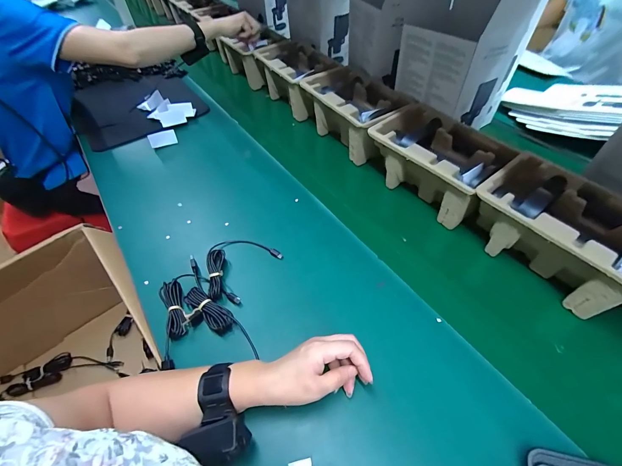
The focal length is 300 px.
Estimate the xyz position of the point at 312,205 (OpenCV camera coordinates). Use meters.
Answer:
(0.004, -0.053, 0.587)

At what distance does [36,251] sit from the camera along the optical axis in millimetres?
586

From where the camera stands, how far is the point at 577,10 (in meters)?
0.985

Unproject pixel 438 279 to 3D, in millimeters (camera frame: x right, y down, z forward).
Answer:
(230, 85, 550)

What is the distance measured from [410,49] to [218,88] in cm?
70.2

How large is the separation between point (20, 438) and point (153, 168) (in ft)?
2.042

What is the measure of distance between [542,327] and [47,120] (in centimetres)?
115.3

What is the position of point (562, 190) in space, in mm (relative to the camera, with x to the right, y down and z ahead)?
(369, -62, 446)

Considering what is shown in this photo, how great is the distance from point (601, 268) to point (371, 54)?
0.566 m

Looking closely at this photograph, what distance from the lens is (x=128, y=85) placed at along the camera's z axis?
36.30 inches

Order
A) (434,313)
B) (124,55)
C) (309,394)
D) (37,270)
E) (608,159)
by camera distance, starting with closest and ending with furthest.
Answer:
(309,394) → (434,313) → (608,159) → (37,270) → (124,55)

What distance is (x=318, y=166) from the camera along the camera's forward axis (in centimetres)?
72.6

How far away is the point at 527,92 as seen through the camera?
816 mm

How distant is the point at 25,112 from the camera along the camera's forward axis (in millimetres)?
742

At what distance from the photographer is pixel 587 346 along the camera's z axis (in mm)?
452

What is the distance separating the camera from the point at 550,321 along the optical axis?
47.4 centimetres

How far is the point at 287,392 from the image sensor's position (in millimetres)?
324

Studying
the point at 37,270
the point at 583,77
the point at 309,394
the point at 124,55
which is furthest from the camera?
the point at 583,77

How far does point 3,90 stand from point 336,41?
82.4 cm

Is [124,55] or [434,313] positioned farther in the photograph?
[124,55]

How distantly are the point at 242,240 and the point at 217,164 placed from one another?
256 mm

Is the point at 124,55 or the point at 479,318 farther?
the point at 124,55
